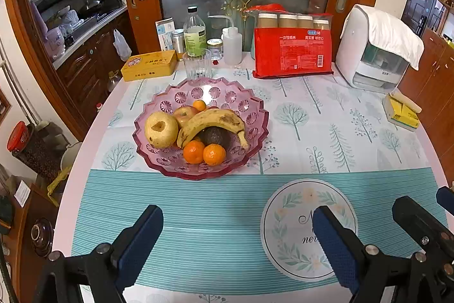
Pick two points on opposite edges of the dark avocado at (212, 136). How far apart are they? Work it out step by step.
Real size ≈ 6.6 cm
Edge pixels: (198, 133), (231, 140)
Size in the image = √((231 − 198)² + (140 − 133)²) = 34 px
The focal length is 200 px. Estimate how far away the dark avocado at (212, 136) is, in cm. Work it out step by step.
Depth = focal length × real size / size in the image = 200 × 6.6 / 34 = 38.8 cm
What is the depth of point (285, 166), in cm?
40.5
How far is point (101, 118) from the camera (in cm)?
48.1
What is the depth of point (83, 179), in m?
0.37
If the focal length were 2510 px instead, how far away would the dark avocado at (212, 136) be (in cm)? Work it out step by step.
Depth = focal length × real size / size in the image = 2510 × 6.6 / 34 = 487.2 cm
